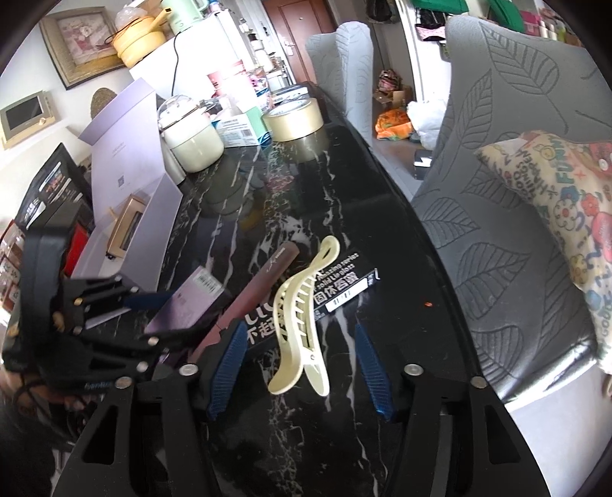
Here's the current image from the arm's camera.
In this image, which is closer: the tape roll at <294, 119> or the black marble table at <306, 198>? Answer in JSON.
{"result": "black marble table"}
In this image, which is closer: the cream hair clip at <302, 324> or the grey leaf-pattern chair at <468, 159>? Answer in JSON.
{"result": "cream hair clip"}
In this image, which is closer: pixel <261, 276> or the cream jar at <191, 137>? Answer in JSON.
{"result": "pixel <261, 276>"}
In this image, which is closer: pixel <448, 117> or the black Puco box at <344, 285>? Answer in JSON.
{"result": "black Puco box at <344, 285>"}
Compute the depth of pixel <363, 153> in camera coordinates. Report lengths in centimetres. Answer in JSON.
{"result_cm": 28}
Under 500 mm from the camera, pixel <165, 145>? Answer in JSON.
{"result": true}
